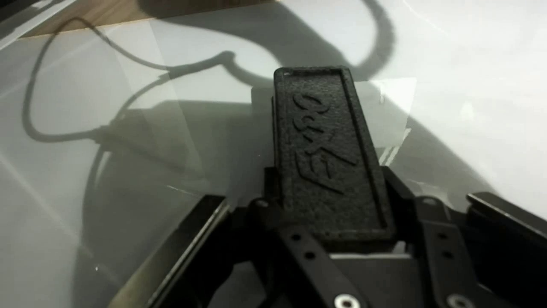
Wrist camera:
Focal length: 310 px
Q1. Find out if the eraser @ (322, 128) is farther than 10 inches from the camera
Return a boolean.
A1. false

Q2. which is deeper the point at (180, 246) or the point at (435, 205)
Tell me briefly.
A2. Farther: the point at (435, 205)

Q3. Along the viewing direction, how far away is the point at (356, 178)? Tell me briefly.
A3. 5.7 inches or so.

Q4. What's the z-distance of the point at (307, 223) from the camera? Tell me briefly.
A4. The camera is 5.2 inches from the point at (307, 223).

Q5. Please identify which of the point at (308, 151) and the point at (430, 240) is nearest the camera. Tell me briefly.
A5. The point at (430, 240) is closer.

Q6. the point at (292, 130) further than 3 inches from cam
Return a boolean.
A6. true

